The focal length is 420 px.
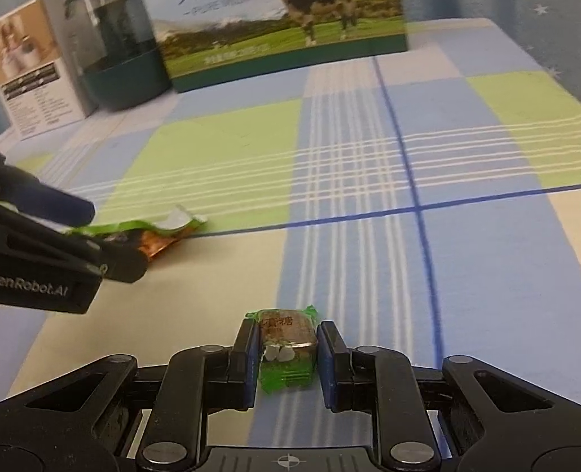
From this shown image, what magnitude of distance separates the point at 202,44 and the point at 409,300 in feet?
1.248

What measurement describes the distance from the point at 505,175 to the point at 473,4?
0.448 m

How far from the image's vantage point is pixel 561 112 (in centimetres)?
26.1

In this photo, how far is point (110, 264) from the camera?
18.3 centimetres

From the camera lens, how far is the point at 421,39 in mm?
439

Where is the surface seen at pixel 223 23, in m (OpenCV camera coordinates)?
(-0.073, -0.231, 0.415)

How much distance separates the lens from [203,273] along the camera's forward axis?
22.7 centimetres

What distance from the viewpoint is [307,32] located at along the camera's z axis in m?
0.414

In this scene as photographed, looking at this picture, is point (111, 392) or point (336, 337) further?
point (336, 337)

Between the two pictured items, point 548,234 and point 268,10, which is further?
point 268,10

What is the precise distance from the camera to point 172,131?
382mm

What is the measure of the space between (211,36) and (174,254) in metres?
0.294

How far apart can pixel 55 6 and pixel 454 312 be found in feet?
1.837

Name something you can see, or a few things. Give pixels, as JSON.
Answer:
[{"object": "clear green-edged wrapper", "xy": [286, 348]}]

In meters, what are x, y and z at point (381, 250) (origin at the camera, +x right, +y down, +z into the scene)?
(0.046, 0.007, 0.210)

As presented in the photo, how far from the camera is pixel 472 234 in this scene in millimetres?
200

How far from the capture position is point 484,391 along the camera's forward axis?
0.239 ft

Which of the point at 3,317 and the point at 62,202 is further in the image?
the point at 3,317
